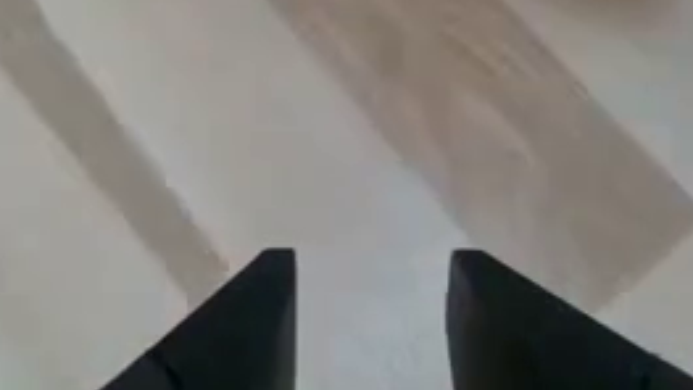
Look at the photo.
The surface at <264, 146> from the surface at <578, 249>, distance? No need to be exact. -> 7 centimeters
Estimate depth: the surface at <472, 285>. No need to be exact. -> 10 centimeters
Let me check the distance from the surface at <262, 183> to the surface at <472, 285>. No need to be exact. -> 8 centimeters
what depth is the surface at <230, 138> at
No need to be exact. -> 18 centimeters
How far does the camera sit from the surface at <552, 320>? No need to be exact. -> 9 centimeters
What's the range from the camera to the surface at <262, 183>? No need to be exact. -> 17 centimeters
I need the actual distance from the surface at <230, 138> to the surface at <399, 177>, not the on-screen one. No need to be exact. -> 4 centimeters
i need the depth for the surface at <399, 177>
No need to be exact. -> 18 centimeters
